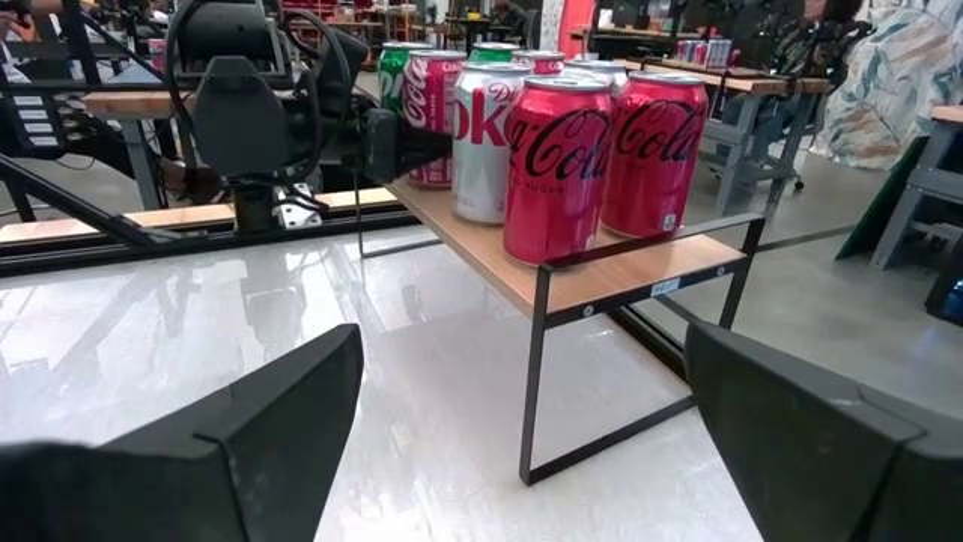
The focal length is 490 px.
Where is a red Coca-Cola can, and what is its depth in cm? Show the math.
Position in the image: (560, 118)
Edge pixels: (510, 168), (604, 173)
Apparent size = sqrt((604 - 510)^2 + (173 - 168)^2) = 94 px
True size ≈ 5.9 cm
Distance = focal length * true size / apparent size = 490 * 5.9 / 94 = 30.8 cm
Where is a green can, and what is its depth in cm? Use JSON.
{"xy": [393, 59], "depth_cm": 51.0}
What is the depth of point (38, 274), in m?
0.61
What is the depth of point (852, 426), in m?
0.07
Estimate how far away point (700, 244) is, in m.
0.39
